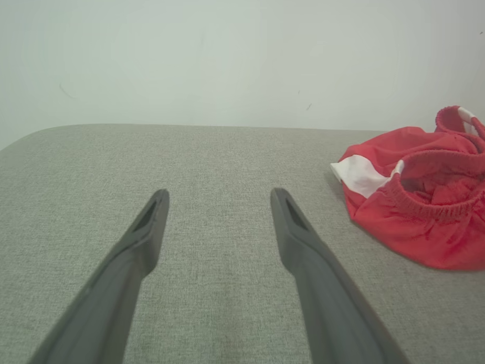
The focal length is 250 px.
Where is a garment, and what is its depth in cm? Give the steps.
Position in the image: (445, 196)
Edge pixels: (417, 127), (474, 269)
Span in the image = sqrt((474 - 417)**2 + (269 - 127)**2) = 153 px
Actual span ~ 14.6 cm
Depth = focal length * actual span / span in the image = 250 * 14.6 / 153 = 23.9 cm
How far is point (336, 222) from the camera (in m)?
0.248
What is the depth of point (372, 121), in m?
0.647
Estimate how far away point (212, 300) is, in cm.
18.6
